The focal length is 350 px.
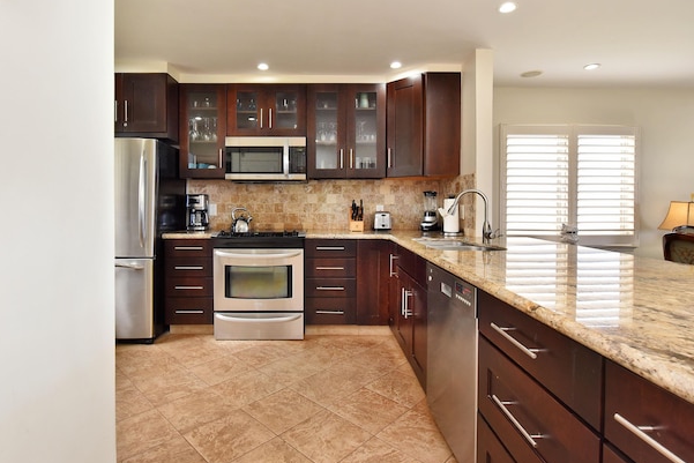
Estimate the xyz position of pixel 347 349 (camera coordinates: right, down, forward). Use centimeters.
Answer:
(0, 96, 285)

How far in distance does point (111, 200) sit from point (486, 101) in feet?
8.86

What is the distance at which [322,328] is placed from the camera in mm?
3197

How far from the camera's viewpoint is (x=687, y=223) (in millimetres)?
3394

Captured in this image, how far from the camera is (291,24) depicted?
2.39 metres

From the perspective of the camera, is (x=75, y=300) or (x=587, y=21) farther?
(x=587, y=21)

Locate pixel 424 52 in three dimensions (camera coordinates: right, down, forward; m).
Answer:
(0.63, -1.47, 2.84)

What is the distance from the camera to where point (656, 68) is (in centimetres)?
322

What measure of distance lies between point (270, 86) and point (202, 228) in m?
1.54

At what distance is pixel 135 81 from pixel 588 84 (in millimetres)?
4444

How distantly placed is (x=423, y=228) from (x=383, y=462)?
216 centimetres

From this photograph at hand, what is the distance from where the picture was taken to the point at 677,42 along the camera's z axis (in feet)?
8.80

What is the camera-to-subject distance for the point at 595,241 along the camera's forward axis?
12.2 ft

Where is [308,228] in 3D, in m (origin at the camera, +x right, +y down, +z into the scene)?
(-0.40, -0.04, 3.66)

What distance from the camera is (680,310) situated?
33.2 inches

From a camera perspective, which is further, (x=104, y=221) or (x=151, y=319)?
(x=151, y=319)

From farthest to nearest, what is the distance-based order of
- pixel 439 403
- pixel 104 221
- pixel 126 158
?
1. pixel 126 158
2. pixel 439 403
3. pixel 104 221

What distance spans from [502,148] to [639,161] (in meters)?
1.48

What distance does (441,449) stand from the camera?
5.44 feet

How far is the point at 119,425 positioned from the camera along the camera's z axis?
181 cm

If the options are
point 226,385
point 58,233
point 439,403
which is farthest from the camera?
point 226,385

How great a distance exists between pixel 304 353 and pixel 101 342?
1.85 meters

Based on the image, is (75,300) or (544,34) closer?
(75,300)
